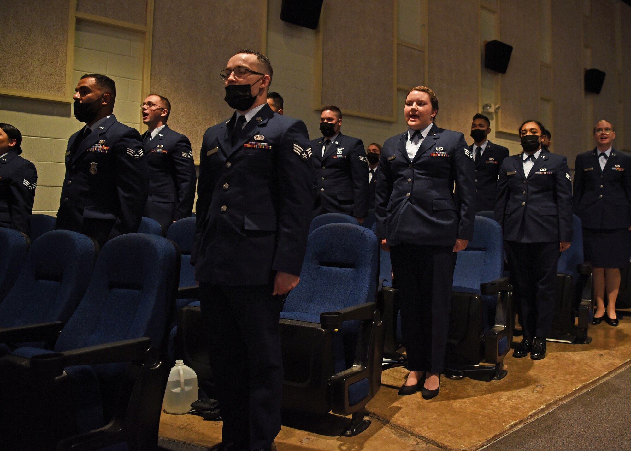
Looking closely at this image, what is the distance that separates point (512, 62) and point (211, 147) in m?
6.97

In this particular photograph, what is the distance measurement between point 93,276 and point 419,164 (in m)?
1.46

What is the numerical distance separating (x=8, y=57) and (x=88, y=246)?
2588mm

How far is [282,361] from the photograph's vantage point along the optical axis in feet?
5.43

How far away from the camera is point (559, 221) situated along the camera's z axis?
3002mm

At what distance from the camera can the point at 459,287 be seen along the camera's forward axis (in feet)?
8.93

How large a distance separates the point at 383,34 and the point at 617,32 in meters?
6.29

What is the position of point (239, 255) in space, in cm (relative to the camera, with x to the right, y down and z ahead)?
(-22, 9, 151)

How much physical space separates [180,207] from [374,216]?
146 centimetres

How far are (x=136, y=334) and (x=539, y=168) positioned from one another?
250 centimetres

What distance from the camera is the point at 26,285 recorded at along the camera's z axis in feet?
6.20

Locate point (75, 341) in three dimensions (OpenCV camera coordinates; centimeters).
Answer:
(-73, 36, 160)

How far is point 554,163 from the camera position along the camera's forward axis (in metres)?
3.05

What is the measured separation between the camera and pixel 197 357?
7.00 feet

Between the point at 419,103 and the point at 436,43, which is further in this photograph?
the point at 436,43

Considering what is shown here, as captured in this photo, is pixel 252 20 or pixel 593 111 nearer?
pixel 252 20

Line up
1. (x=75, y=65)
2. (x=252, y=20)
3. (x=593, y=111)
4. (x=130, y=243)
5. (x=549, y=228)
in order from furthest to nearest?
(x=593, y=111) → (x=252, y=20) → (x=75, y=65) → (x=549, y=228) → (x=130, y=243)

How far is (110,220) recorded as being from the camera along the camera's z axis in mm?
2311

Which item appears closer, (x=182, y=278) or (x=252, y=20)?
(x=182, y=278)

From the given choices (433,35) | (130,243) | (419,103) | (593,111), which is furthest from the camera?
(593,111)

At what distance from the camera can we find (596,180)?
3.95 m

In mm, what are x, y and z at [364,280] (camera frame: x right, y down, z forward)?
(192, 217, 2053)

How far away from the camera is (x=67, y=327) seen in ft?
5.35
